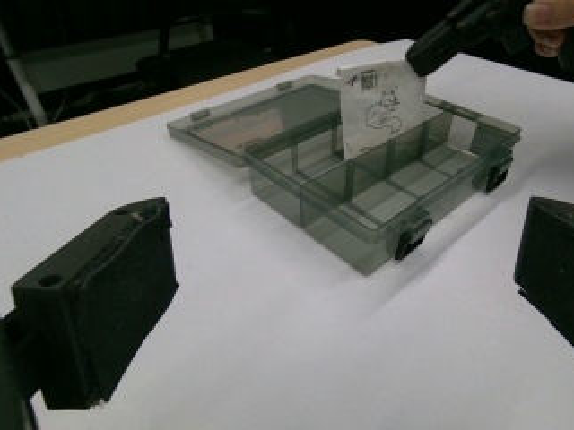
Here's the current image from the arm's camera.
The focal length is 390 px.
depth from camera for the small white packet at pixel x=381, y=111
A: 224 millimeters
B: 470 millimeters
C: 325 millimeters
C
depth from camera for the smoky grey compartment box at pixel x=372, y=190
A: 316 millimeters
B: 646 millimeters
A
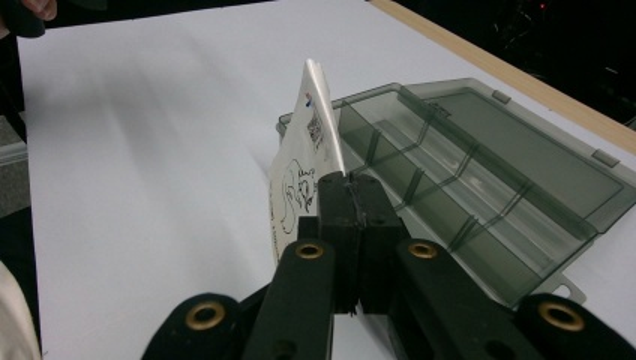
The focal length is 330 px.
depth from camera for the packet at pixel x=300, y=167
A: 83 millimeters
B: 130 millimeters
B
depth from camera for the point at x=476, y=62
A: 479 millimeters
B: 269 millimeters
A
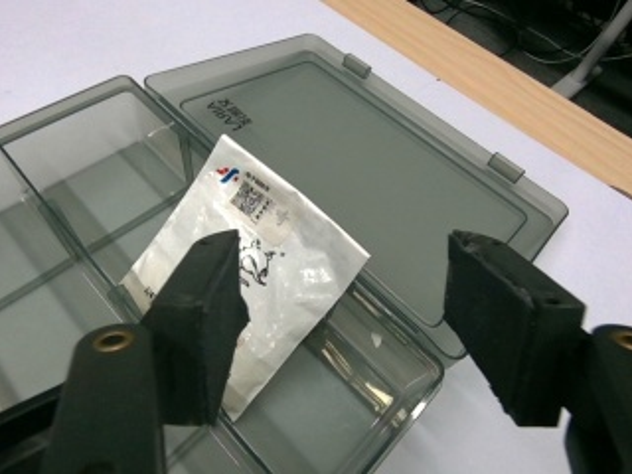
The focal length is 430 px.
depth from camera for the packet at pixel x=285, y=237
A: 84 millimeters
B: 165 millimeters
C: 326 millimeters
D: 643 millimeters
B
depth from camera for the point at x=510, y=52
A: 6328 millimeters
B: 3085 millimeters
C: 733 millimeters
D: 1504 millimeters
D
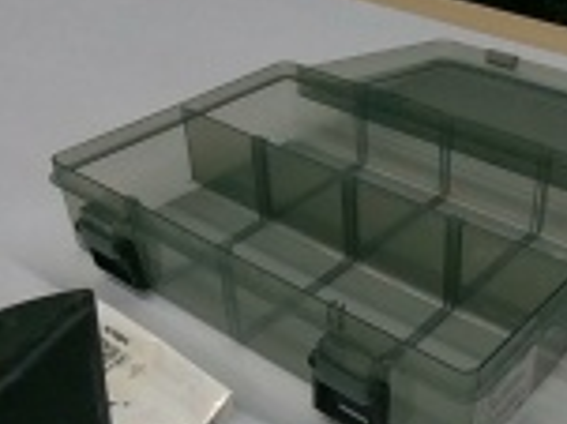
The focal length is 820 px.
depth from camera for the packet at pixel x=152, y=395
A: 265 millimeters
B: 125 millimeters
A
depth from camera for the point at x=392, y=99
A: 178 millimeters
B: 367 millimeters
B
